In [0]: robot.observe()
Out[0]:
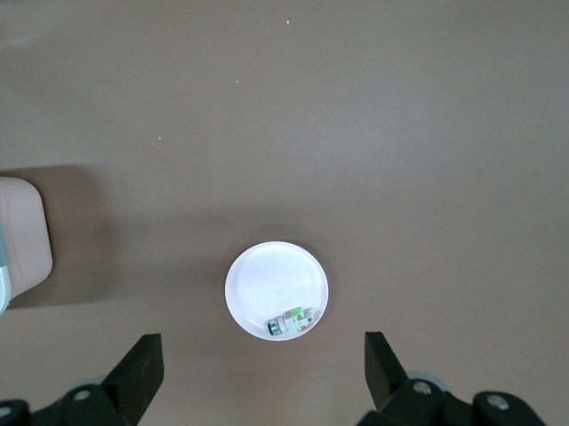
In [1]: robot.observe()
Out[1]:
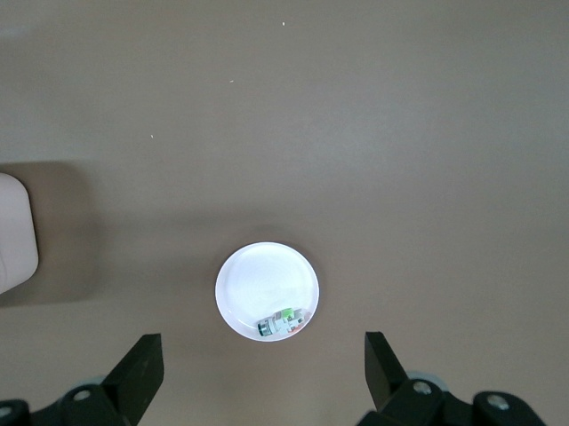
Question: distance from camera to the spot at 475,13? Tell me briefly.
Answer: 565 mm or so.

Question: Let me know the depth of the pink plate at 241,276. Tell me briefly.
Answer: About 615 mm from the camera.

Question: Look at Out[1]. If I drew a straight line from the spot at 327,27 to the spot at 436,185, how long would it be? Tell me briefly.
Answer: Around 328 mm, point to point.

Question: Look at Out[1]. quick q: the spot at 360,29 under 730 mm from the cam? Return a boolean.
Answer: True

